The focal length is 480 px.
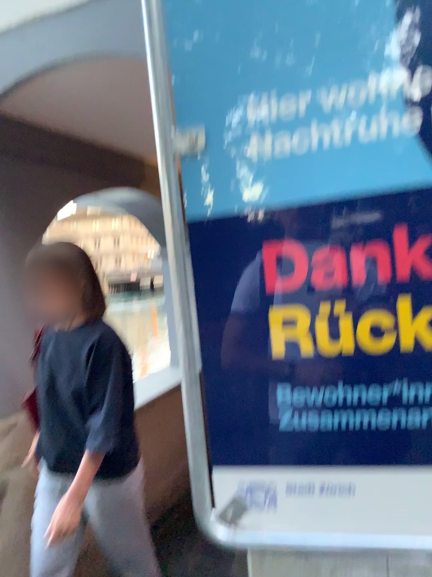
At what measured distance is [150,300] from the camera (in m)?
3.78

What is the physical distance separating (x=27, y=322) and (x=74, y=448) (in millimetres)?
772

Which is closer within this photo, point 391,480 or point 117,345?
point 391,480

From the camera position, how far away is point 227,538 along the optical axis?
725mm

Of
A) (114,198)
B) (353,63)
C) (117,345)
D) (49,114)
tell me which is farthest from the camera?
(114,198)

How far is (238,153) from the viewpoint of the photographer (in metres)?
0.71

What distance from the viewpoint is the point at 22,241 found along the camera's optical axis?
2.19 metres

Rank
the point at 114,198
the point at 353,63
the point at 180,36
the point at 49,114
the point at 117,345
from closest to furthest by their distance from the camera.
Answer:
the point at 353,63
the point at 180,36
the point at 117,345
the point at 49,114
the point at 114,198

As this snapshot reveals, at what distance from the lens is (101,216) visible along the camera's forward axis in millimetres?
2857

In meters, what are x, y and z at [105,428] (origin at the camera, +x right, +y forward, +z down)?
(-0.33, 1.47, 0.45)

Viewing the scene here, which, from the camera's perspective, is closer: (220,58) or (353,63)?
(353,63)

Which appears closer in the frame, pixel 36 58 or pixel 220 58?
pixel 220 58

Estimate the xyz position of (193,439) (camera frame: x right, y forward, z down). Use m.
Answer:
(-0.03, 0.74, 0.24)

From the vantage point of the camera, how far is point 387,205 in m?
0.67

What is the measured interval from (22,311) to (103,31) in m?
1.22

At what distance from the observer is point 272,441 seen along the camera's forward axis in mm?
725

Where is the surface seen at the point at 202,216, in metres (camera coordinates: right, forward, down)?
(-0.02, 0.73, -0.10)

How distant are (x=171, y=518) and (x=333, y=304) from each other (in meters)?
2.85

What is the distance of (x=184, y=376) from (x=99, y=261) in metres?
2.35

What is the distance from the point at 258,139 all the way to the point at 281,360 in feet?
1.07

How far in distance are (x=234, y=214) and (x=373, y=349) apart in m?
0.28

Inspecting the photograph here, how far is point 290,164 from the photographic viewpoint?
697mm

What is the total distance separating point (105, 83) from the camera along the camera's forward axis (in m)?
1.66
